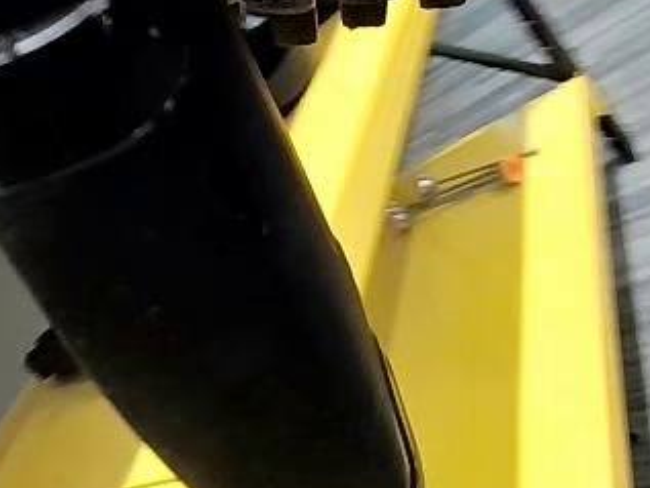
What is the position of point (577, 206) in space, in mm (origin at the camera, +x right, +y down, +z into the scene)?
(329, -51, 814)

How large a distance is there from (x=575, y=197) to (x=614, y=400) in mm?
294

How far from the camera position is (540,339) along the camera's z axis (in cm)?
71.8

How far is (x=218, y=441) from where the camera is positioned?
7.2 centimetres

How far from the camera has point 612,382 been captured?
0.643 meters

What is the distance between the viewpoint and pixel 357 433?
77mm

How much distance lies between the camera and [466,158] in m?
1.066

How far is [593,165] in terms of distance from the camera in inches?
34.88

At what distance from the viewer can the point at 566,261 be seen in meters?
0.765

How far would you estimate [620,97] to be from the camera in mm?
1226

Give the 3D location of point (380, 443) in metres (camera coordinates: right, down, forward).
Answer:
(0.007, 0.025, 0.081)

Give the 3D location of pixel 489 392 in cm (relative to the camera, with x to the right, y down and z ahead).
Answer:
(18.3, 16.5, 71.3)

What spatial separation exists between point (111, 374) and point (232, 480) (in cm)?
2.1

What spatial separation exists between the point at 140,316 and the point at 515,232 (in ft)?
2.768

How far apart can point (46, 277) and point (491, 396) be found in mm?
702

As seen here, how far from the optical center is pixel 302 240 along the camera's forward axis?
0.063 m
